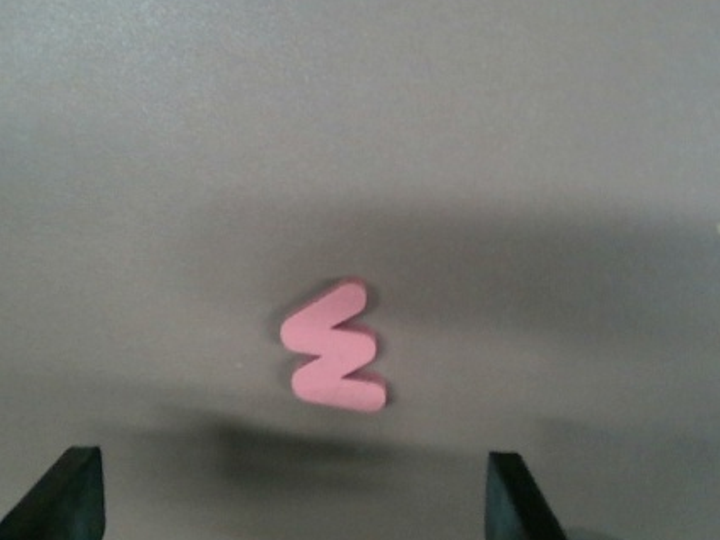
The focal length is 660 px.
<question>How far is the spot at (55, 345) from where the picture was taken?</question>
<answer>18.4 centimetres</answer>
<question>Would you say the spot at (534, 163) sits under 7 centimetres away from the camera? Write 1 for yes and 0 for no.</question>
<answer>0</answer>
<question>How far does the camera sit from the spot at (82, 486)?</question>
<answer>14.0 centimetres</answer>
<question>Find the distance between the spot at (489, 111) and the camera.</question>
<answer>16.8 centimetres</answer>
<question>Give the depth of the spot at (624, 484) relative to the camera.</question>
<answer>19.0 centimetres</answer>
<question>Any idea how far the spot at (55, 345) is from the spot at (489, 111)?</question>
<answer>13.6 centimetres</answer>
